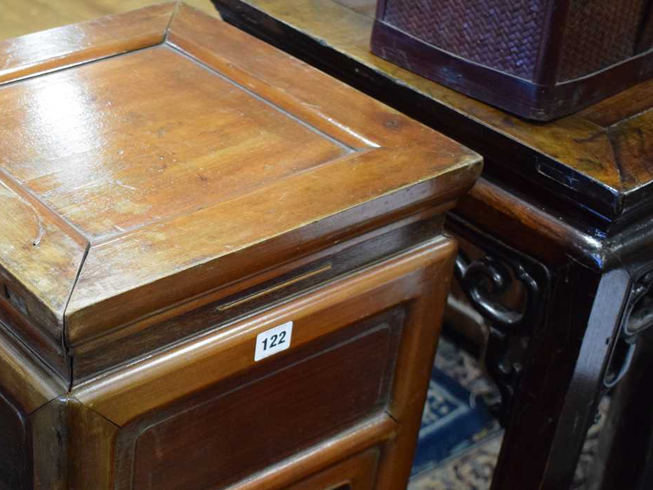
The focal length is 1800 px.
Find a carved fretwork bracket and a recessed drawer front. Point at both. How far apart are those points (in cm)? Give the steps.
Carved fretwork bracket: at (501, 304), depth ≈ 153.2 cm
Recessed drawer front: at (253, 418), depth ≈ 126.5 cm
Gap across the image ≈ 24.6 cm
Depth gap = 153.2 − 126.5 = 26.7 cm
Total distance = √(gap across the image² + depth gap²) = √(24.6² + 26.7²) = 36.3 cm
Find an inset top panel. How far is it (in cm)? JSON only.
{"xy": [132, 138], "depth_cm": 129.0}
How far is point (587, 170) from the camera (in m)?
1.328
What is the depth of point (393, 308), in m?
1.292
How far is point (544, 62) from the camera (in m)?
1.355
